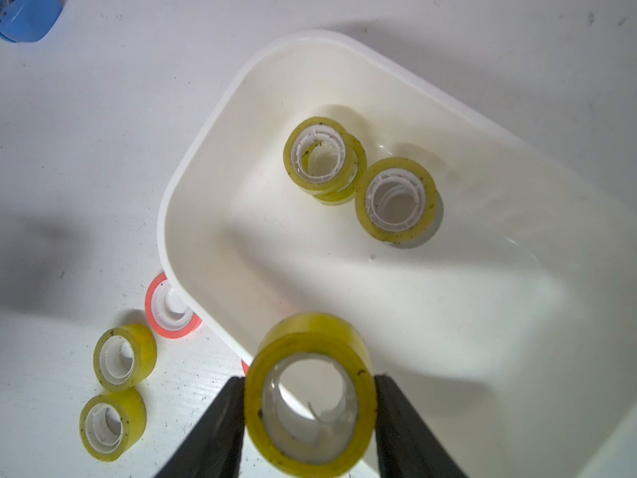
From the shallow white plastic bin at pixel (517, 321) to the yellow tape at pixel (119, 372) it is 30.9 centimeters.
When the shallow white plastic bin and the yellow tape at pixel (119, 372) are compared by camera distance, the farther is the yellow tape.
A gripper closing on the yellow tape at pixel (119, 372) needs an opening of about 5.1 centimeters.
